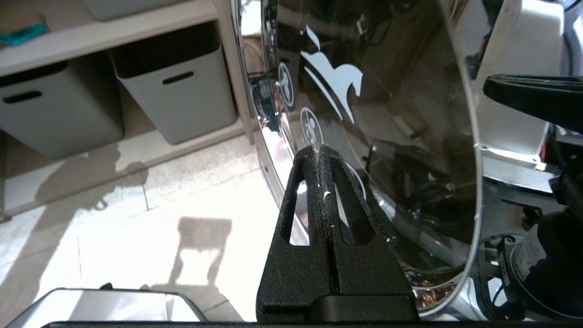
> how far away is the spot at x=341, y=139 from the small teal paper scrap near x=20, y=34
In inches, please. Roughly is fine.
28
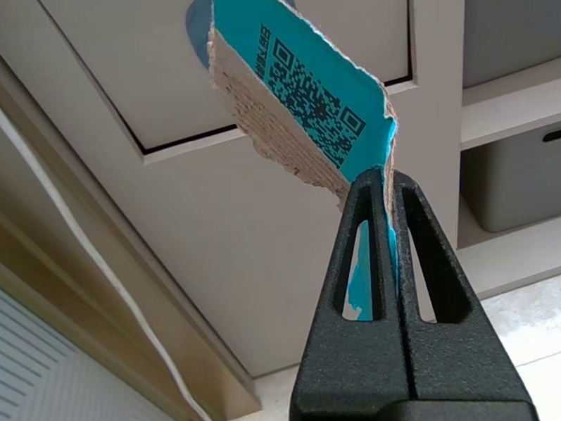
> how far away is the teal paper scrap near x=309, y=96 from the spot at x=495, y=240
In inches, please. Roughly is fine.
36
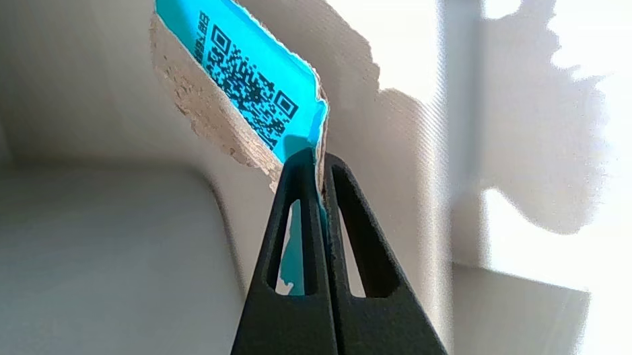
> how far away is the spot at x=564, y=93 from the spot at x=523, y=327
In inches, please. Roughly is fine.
10
